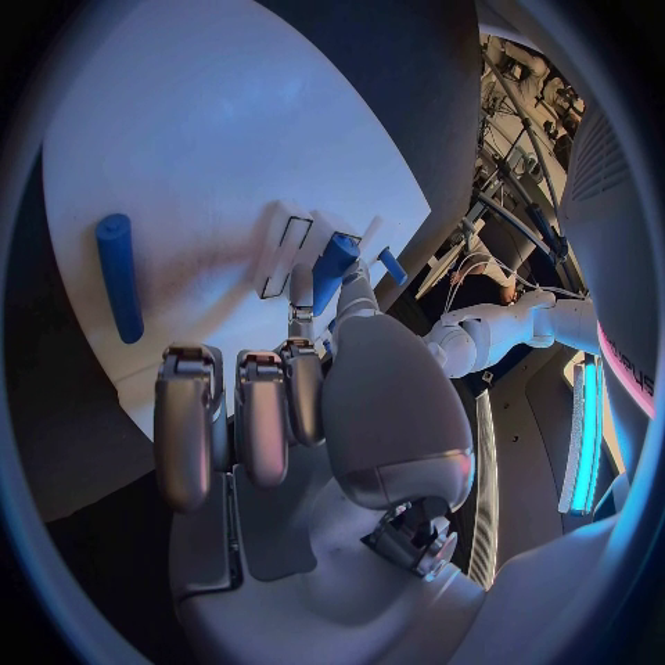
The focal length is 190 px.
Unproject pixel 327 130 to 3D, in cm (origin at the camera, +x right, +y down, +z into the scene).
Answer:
(0.0, -8.7, 7.9)

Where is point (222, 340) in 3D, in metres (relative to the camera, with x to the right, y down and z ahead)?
(-0.090, 0.006, 0.146)

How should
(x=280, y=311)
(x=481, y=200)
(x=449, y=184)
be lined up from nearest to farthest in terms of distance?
(x=280, y=311)
(x=449, y=184)
(x=481, y=200)

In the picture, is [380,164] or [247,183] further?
[380,164]

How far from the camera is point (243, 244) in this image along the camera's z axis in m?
0.099

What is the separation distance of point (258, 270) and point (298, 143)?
0.069 meters

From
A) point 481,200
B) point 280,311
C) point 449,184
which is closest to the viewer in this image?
point 280,311

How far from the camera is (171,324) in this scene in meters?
0.095

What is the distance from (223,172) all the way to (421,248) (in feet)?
1.457

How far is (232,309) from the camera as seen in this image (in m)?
0.130

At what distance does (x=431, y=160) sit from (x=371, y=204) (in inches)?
3.92

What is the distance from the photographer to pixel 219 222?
0.079m

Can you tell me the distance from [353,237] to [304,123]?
0.248ft

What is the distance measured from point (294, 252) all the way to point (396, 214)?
14.4cm

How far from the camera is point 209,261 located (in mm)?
90

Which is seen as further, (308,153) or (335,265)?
(335,265)

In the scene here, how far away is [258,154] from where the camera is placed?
0.224 feet

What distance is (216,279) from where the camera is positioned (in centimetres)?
10.1

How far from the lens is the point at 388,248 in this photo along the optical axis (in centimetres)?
23.2

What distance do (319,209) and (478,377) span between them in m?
3.316

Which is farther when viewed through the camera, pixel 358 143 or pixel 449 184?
pixel 449 184

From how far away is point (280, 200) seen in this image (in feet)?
0.309

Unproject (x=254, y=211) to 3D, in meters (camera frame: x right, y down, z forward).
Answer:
(-0.039, -0.052, 0.088)
